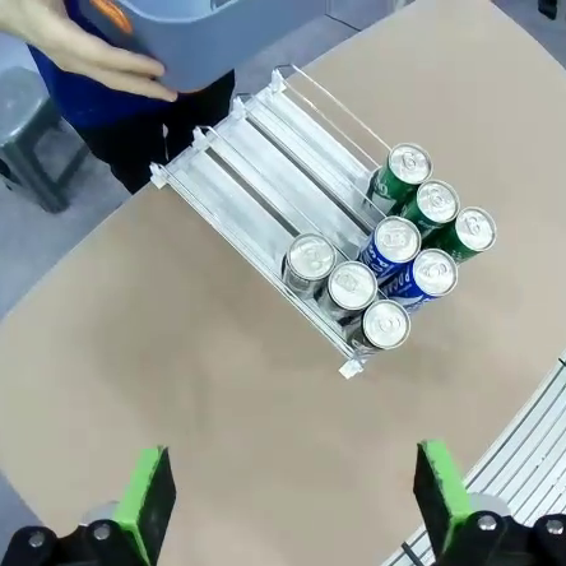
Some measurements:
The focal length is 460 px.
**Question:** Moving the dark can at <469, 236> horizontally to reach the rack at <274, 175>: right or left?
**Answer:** left

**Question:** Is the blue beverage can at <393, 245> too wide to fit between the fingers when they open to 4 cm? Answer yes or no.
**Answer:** yes

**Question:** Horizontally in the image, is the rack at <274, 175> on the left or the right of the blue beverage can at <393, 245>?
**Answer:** left

